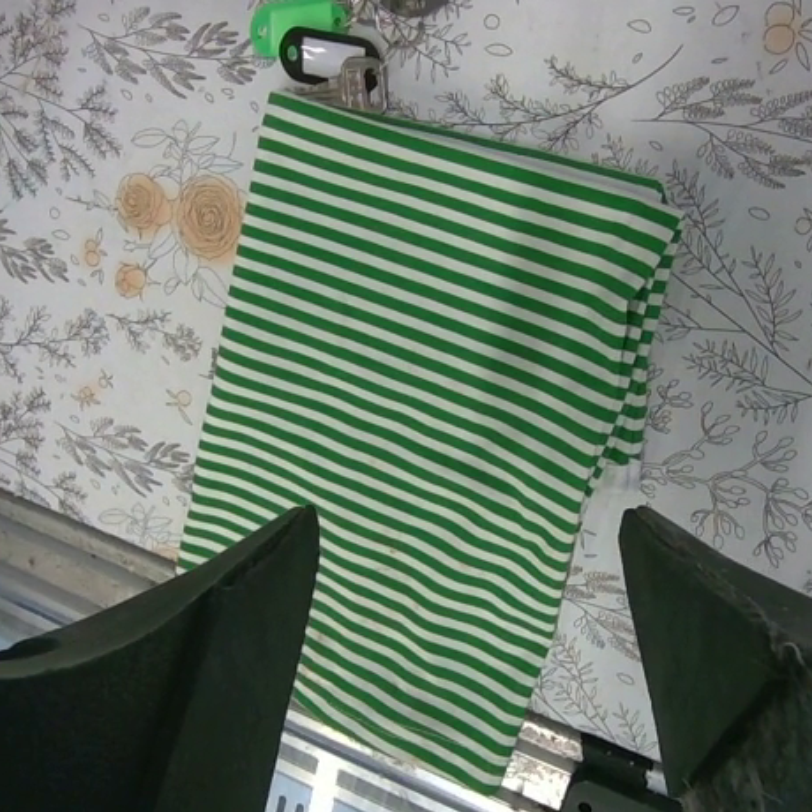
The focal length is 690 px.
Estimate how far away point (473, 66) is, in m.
0.283
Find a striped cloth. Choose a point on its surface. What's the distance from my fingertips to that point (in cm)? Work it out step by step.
Where the fingertips would meet: at (470, 518), depth ≈ 14.9 cm
Striped cloth: at (442, 313), depth ≈ 29.5 cm
Forward = object depth - fingertip depth = 29.5 - 14.9 = 14.6 cm
Right of the fingertips ≈ -1.3 cm
Down from the fingertips ≈ -6.9 cm
Total distance = sqrt(forward^2 + right^2 + down^2) = sqrt(14.6^2 + (-1.3)^2 + (-6.9)^2) = 16.2 cm
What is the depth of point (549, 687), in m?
0.319
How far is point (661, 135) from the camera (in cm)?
26.6
